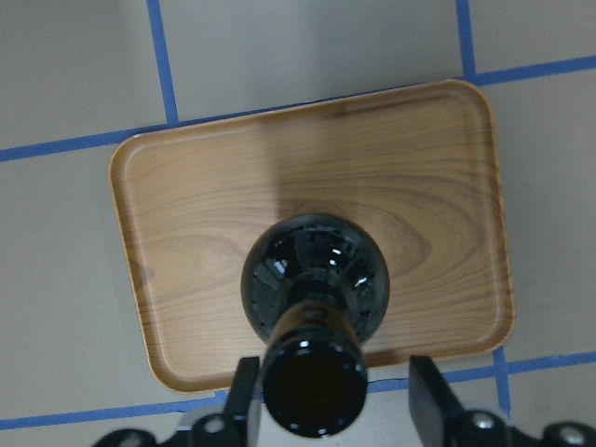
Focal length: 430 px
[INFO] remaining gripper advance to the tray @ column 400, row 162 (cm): 20
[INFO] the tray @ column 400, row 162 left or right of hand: right
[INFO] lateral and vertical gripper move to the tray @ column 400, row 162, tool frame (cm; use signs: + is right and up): 7, 9
